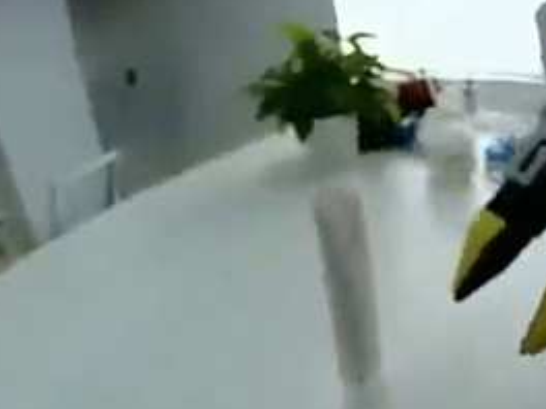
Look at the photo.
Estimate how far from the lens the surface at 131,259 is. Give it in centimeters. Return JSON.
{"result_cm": 77.7}
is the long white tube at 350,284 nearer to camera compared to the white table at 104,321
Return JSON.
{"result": true}
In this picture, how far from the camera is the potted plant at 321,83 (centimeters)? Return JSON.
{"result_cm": 104.5}
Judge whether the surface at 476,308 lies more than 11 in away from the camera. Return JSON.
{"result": true}
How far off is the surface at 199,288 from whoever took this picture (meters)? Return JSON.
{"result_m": 0.593}
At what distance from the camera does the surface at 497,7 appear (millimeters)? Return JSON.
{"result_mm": 1923}
